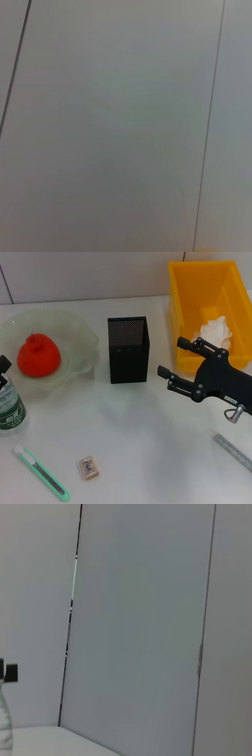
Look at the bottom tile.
the spot at pixel (41, 554) camera range (millimetres) = 890
the spot at pixel (33, 513) distance from viewpoint (millimetres) = 875
the spot at pixel (210, 549) camera depth (millimetres) = 616
camera range gap the spot at pixel (76, 682) over the spot at pixel (205, 633) (millimetres) = 287
